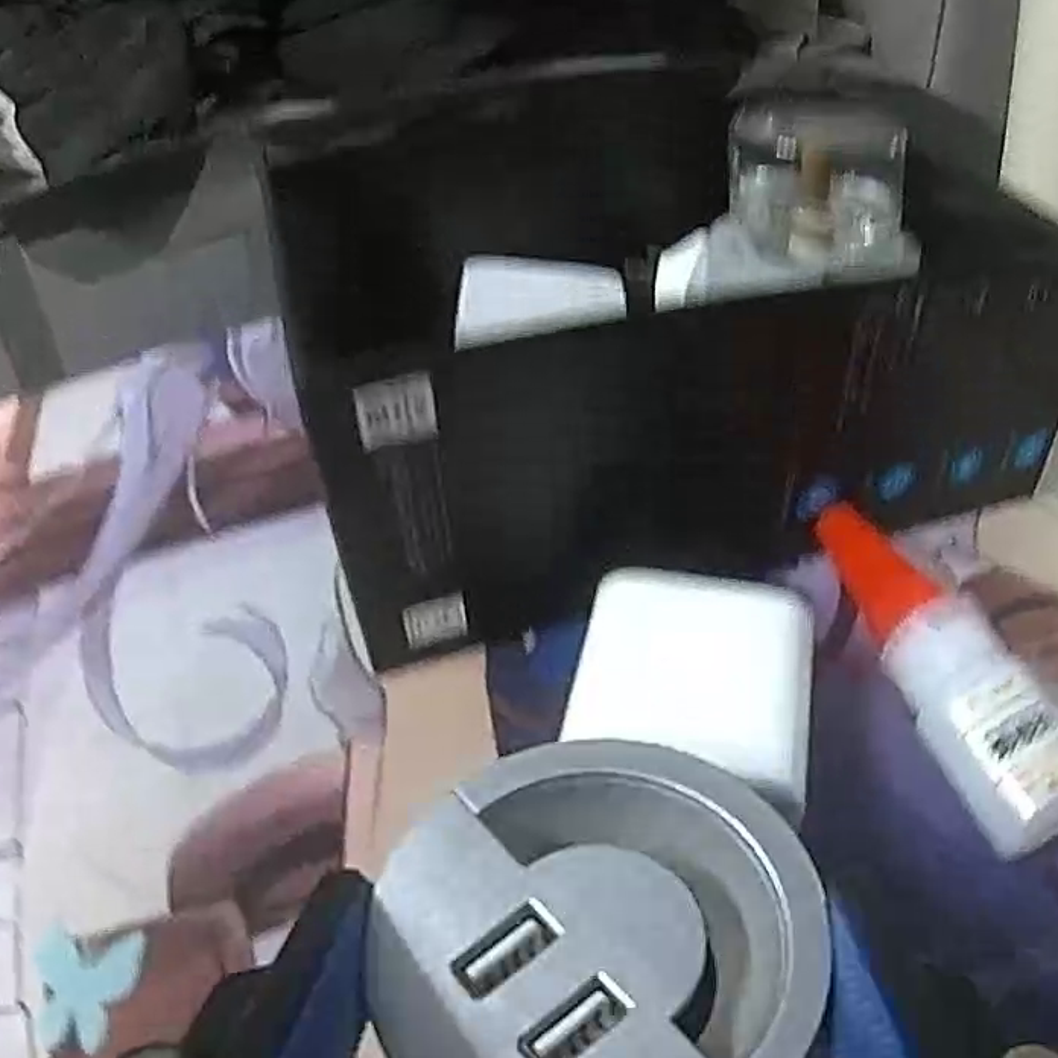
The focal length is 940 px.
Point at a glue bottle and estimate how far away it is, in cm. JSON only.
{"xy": [969, 686], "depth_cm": 16.7}
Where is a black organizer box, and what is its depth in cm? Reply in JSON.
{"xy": [695, 458], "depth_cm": 17.9}
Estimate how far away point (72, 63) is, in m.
0.617
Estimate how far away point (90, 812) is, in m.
0.170
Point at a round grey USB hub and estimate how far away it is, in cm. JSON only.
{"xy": [596, 959], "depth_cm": 10.8}
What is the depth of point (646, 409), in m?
0.166
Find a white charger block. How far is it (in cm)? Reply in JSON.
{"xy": [695, 678], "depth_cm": 15.9}
